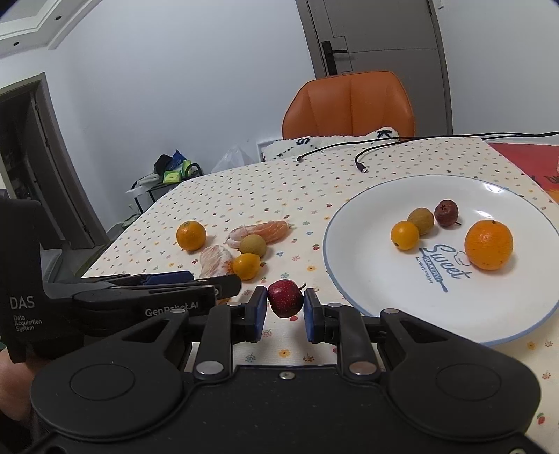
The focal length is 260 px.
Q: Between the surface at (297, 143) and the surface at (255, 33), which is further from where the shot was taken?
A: The surface at (255, 33).
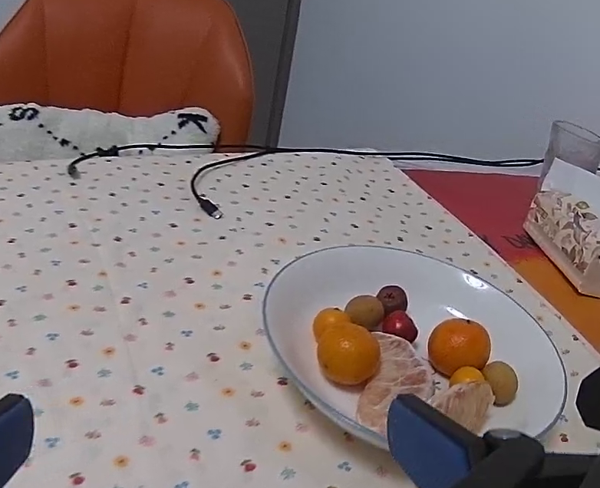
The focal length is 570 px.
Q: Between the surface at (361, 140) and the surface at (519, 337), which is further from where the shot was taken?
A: The surface at (361, 140).
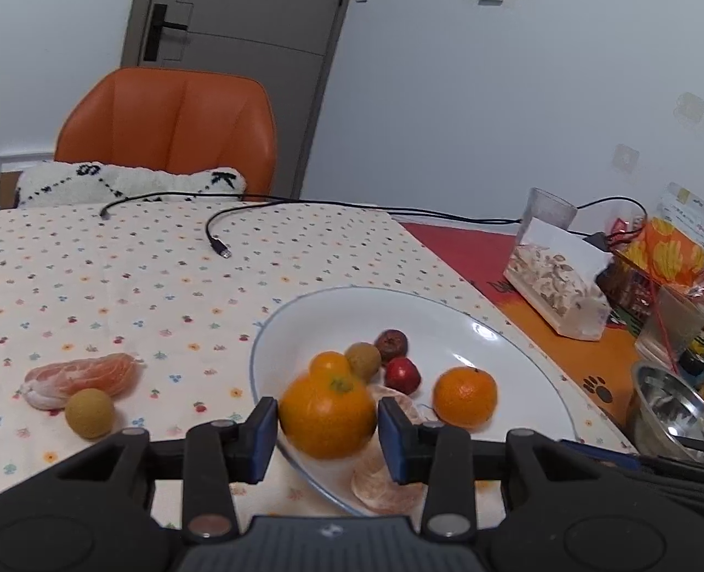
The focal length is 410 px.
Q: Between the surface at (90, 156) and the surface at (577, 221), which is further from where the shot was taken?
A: The surface at (577, 221).
